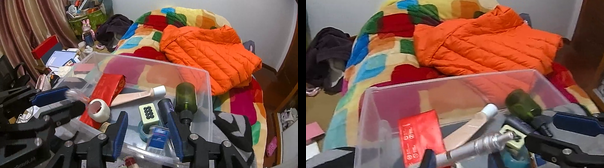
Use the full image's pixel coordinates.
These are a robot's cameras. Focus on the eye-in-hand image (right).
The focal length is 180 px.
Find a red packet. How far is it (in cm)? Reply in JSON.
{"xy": [420, 137], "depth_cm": 22.2}
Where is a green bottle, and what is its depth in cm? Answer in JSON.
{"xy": [522, 104], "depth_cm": 26.2}
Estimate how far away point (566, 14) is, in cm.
182.3
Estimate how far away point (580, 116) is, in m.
0.150
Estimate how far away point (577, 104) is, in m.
0.342
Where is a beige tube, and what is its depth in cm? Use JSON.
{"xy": [465, 128], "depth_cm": 25.3}
